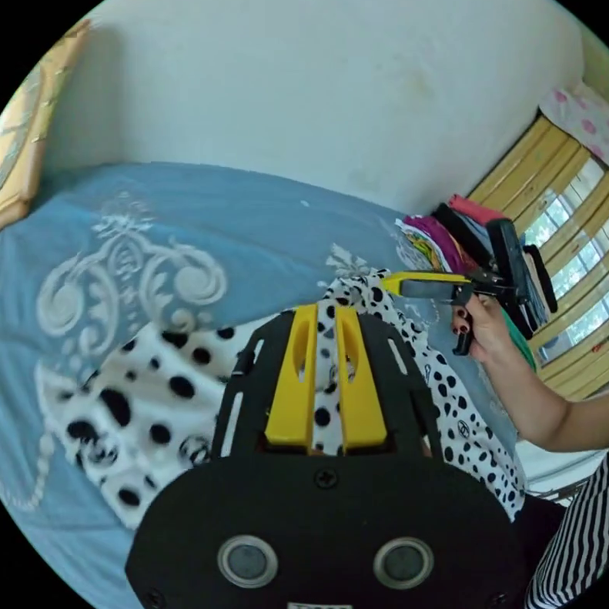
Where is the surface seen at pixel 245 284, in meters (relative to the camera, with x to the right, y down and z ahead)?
(-0.084, -0.029, 0.302)

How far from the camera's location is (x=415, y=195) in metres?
1.00

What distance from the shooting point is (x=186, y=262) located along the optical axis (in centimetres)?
27.8

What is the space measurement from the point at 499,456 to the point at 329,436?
0.45m

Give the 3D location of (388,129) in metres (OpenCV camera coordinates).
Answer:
(0.273, -0.617, 0.577)

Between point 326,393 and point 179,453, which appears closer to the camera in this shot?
point 179,453

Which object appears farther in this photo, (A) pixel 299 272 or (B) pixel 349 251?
(B) pixel 349 251

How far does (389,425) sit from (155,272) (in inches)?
11.88

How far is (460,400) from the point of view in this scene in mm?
336

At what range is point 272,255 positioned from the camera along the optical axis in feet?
1.19

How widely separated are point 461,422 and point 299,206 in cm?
60.5

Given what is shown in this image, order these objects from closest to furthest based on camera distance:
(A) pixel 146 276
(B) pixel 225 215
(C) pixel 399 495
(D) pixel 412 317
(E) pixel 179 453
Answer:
(C) pixel 399 495 → (E) pixel 179 453 → (A) pixel 146 276 → (B) pixel 225 215 → (D) pixel 412 317

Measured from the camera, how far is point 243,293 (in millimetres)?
292

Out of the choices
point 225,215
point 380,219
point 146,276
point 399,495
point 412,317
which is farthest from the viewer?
point 380,219

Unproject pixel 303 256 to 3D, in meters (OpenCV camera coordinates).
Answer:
(-0.002, -0.089, 0.400)

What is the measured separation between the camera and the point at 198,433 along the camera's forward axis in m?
0.17

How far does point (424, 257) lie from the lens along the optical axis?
0.78 metres

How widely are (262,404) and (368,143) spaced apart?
831 mm

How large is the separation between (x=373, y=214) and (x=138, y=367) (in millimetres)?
834

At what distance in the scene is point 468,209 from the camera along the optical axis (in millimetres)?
885

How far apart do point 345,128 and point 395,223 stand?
0.46 metres

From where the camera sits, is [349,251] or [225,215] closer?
[225,215]

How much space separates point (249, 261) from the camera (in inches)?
13.01
